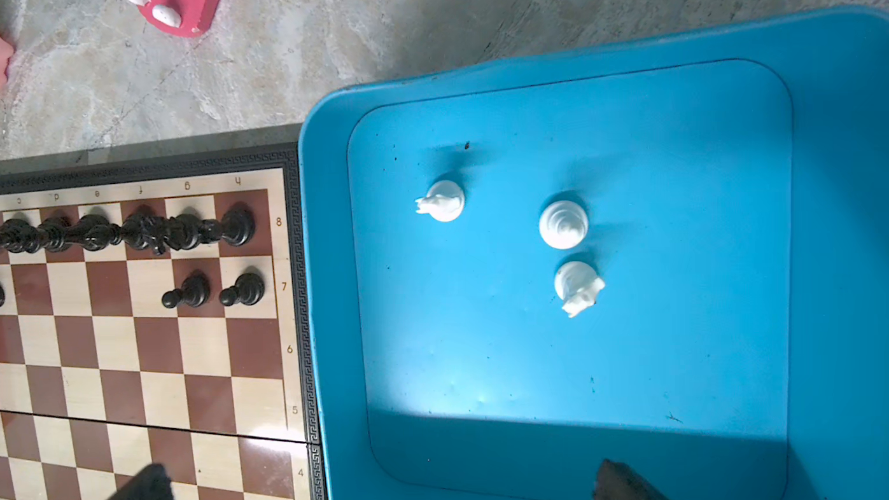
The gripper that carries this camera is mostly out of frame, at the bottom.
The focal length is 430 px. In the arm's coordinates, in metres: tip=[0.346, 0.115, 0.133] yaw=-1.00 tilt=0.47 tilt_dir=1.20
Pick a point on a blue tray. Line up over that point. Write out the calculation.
Blue tray: pixel (851, 144)
Spot straight below the gripper: (447, 328)
Offset right in the image ~ 0.132 m
Offset up in the image ~ 0.076 m
Image right, in the arm's axes = (cos(yaw), sin(yaw)) = (cos(-1.00), sin(-1.00)) = (0.540, -0.841)
Image up, in the arm's axes = (-sin(yaw), cos(yaw)) = (0.841, 0.540)
Move = offset right * image right + offset up * image up = 0.132 * (0.540, -0.841) + 0.076 * (0.841, 0.540) = (0.135, -0.070) m
Target = tip + move = (0.346, 0.115) + (0.135, -0.070) = (0.481, 0.045) m
Length of the move = sqrt(0.135**2 + (-0.070)**2) = 0.152 m
Lined up before the move (within 0.02 m)? 0.152 >= 0.02, so no
